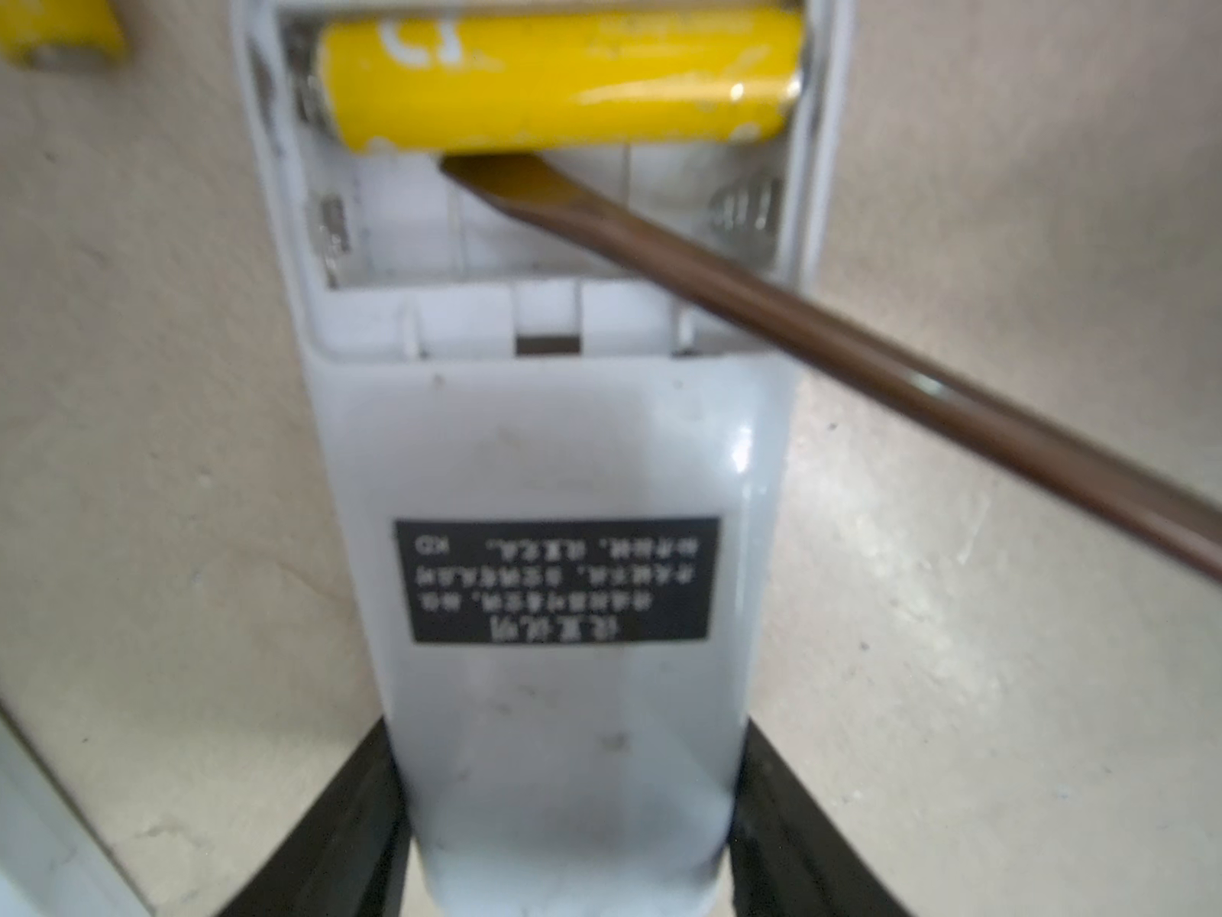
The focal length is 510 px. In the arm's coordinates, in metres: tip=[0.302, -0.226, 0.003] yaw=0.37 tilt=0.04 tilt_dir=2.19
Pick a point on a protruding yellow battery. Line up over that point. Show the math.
Protruding yellow battery: at (46, 33)
Where the gripper would land: (561, 740)
Offset right in the image ≈ -0.047 m
Offset up in the image ≈ 0.098 m
Image right, in the arm's axes = (cos(yaw), sin(yaw)) = (cos(0.37), sin(0.37)) = (0.932, 0.362)
Image up, in the arm's axes = (-sin(yaw), cos(yaw)) = (-0.362, 0.932)
Move = offset right × image right + offset up × image up = -0.047 × (0.932, 0.362) + 0.098 × (-0.362, 0.932) = (-0.079, 0.074) m
Target = tip + move = (0.302, -0.226) + (-0.079, 0.074) = (0.223, -0.152) m
Distance to move = √((-0.079)² + 0.074²) = 0.108 m
Already lined up (within 0.02 m)? 0.108 ≥ 0.02, so no
